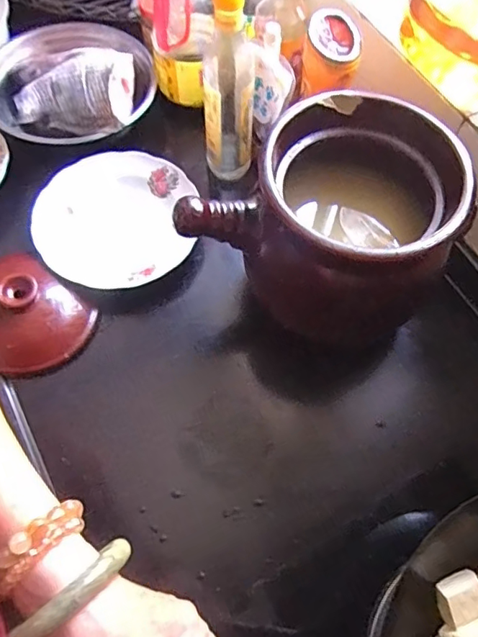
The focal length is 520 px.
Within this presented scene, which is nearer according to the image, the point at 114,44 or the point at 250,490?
the point at 250,490

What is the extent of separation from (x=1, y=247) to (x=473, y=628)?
0.68 m

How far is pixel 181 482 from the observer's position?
1.801 feet

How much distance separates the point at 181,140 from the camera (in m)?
0.81

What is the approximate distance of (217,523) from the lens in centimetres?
53.3

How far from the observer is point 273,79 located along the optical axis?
62.9cm

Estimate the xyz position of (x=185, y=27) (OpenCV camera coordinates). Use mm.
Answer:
(-70, -381, 671)

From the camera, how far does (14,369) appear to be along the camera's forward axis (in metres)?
0.58

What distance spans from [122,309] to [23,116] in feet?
1.08

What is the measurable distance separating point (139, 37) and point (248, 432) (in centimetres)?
60.8

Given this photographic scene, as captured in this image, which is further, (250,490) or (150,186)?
(150,186)

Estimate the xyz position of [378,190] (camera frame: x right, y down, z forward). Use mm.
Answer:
(171, -157, 623)

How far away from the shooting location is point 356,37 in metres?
0.51

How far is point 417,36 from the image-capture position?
568 mm

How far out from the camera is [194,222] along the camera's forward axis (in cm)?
48.3

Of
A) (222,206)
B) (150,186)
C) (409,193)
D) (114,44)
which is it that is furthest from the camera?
(114,44)

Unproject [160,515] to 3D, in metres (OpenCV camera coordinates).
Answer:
(-0.077, 0.197, 0.534)

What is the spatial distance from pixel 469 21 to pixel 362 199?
0.23 meters

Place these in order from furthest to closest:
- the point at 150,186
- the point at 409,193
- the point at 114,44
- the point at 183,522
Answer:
1. the point at 114,44
2. the point at 150,186
3. the point at 409,193
4. the point at 183,522

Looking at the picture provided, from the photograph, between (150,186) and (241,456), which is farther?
(150,186)

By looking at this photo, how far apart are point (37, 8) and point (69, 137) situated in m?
0.32

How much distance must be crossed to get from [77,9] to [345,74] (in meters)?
0.51

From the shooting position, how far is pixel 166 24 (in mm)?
661
